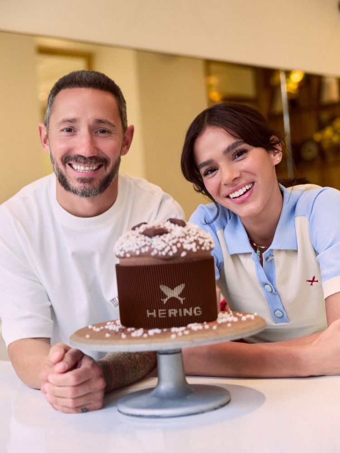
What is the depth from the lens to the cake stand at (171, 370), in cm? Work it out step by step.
Edge pixels: (69, 342), (265, 327)
Actual size across the line of sight: about 32.4 cm
Apparent size = sqrt((265 - 69)^2 + (342 - 327)^2) = 197 px
Focal length: about 610 px
Depth = focal length * actual size / apparent size = 610 * 32.4 / 197 = 100.3 cm
